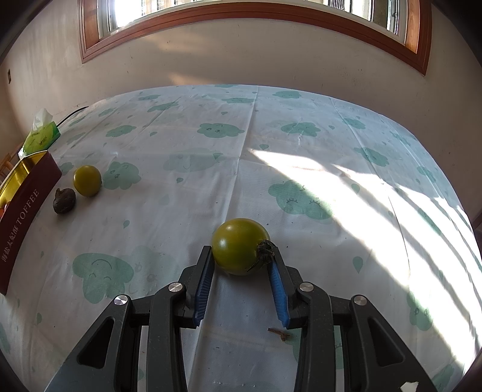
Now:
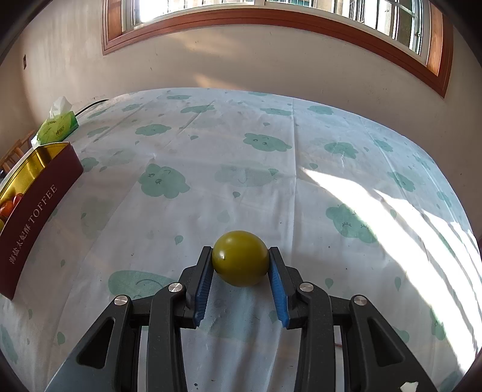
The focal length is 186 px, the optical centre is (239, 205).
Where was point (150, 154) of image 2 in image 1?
[113, 153]
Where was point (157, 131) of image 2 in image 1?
[123, 132]
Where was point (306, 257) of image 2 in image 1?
hidden
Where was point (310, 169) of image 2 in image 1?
[259, 149]
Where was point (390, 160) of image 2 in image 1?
[359, 137]
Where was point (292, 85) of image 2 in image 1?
[264, 74]
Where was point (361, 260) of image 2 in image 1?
[307, 238]
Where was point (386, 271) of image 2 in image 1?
[341, 249]
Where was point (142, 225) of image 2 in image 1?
[100, 214]
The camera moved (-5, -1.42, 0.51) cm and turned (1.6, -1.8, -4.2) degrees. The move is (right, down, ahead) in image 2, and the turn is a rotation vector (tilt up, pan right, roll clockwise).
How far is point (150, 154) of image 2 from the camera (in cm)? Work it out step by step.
In image 1: (113, 153)
Lens distortion: too large to triangulate
Estimated depth ≈ 21.8 cm
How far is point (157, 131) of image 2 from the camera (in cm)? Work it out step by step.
In image 1: (123, 132)
Lens distortion: too large to triangulate
Estimated depth ≈ 26.1 cm
